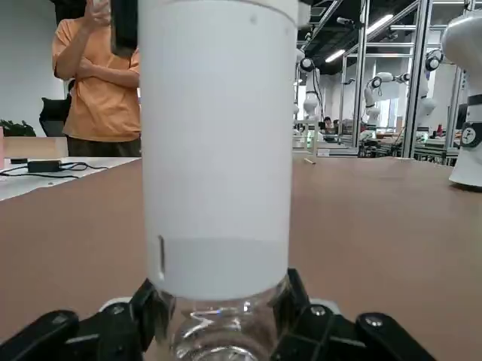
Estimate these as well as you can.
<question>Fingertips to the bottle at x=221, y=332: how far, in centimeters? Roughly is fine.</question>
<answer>4</answer>
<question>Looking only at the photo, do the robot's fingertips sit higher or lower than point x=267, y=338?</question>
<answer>Higher.</answer>
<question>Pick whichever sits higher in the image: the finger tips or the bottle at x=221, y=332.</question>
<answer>The finger tips.</answer>
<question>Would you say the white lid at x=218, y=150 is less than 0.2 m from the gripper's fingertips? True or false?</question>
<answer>True.</answer>
